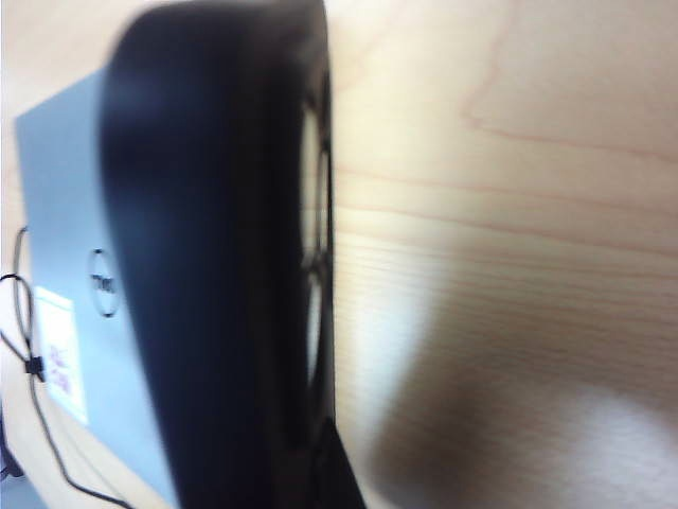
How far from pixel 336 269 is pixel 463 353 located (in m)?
0.06

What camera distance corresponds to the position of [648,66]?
100 millimetres

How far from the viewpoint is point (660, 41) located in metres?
0.10

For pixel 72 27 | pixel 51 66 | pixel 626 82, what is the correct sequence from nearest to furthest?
pixel 626 82
pixel 72 27
pixel 51 66

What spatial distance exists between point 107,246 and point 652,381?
0.882ft

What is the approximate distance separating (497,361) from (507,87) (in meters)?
0.07

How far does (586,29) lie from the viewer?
0.11 m

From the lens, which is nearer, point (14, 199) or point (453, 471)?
point (453, 471)

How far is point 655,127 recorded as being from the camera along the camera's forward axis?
0.330ft

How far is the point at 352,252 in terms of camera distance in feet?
0.55

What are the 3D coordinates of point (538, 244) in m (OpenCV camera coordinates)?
(0.048, -0.002, 0.121)

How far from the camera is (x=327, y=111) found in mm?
164

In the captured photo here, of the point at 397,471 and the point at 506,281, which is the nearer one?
the point at 506,281

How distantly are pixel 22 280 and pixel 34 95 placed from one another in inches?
8.69

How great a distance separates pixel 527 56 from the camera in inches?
4.63

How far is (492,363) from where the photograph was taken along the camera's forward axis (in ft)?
0.44

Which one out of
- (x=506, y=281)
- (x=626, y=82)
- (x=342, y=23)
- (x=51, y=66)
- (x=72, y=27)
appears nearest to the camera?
(x=626, y=82)

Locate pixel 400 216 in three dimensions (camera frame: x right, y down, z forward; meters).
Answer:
(0.018, -0.011, 0.150)

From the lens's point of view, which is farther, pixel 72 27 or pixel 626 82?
pixel 72 27

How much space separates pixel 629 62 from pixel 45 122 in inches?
13.98

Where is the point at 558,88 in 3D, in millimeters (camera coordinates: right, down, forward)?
(50, -38, 113)

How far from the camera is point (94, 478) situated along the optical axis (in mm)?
423

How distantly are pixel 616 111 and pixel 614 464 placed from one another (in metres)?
0.08
